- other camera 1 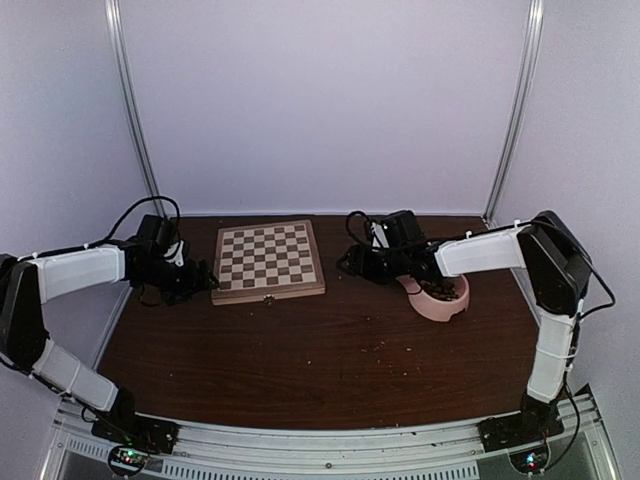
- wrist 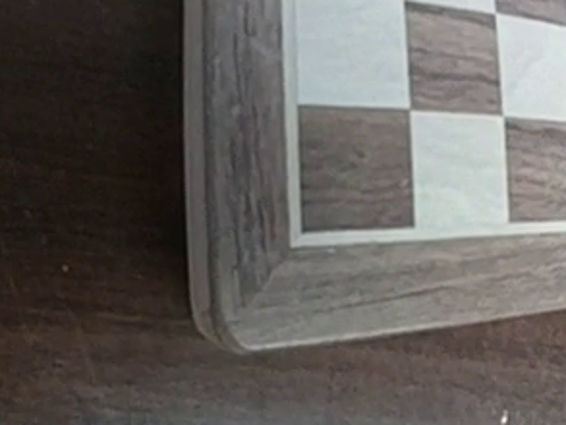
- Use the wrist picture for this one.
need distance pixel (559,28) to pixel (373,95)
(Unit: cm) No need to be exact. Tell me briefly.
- 7 centimetres or so.
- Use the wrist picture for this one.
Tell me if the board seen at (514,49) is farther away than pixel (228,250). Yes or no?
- Yes.
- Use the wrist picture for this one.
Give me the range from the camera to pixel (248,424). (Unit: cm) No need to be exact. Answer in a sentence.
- It's about 17 centimetres away.
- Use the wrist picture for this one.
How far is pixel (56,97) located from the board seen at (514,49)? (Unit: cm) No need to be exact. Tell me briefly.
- 13 centimetres or so.
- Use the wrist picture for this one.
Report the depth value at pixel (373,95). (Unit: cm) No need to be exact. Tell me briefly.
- 16 centimetres or so.
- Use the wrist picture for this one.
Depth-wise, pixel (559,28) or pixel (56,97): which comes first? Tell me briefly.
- Closer: pixel (56,97)
